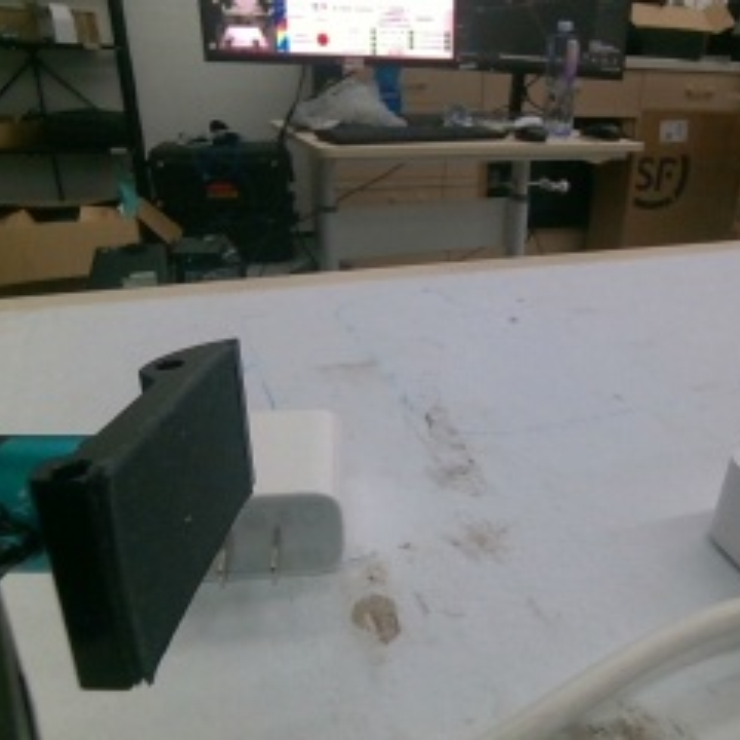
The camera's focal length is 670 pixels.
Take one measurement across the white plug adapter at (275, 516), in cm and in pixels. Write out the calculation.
Real span ≈ 5.2 cm
Edges: (275, 411), (275, 575)
Apparent span = 575 - 411 = 164 px
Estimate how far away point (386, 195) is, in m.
2.453
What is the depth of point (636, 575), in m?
0.195
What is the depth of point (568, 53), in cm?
169.9
